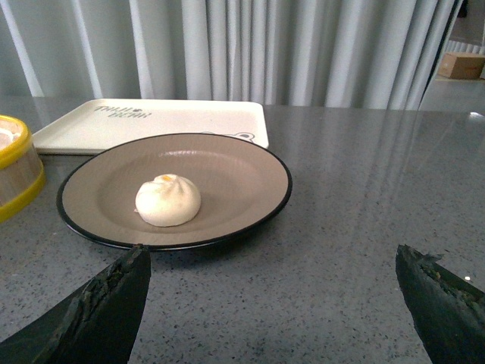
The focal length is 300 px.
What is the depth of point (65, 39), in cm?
69.4
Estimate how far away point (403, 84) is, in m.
0.684
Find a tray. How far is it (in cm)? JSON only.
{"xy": [183, 122], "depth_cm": 58.5}
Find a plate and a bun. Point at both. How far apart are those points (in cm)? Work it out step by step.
Plate: at (242, 174), depth ~ 34.5 cm
Bun: at (167, 200), depth ~ 26.0 cm
Difference across the image ~ 6.9 cm
Depth difference = 34.5 - 26.0 = 8.5 cm
Distance = sqrt(difference across the image**2 + depth difference**2) = sqrt(6.9**2 + 8.5**2) = 10.9 cm
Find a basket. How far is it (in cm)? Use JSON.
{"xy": [15, 171], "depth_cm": 32.3}
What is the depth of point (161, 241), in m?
0.224
